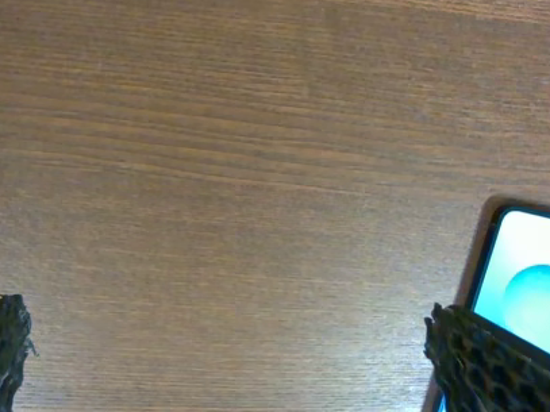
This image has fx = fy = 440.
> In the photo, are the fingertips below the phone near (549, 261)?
Yes.
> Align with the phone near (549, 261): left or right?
Should be right.
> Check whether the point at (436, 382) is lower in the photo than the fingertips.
Yes.
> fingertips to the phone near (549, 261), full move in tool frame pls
Move 0.185 metres right, 0.089 metres down and 0.135 metres forward.
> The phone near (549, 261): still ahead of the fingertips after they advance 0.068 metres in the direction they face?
yes
